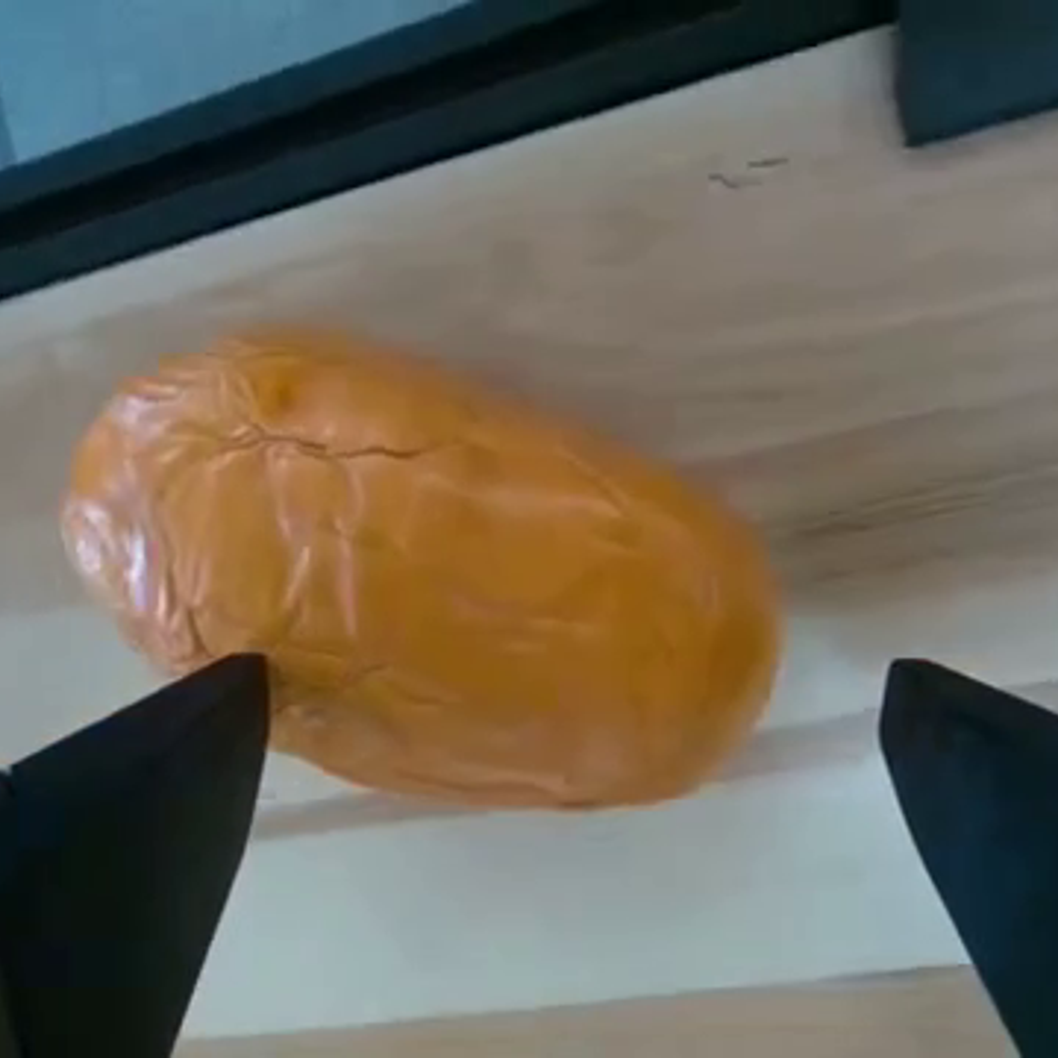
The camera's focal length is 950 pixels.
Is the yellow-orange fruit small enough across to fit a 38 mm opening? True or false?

false

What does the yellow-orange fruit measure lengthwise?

I'd guess 100 mm.

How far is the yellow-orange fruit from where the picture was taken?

About 119 mm from the camera.

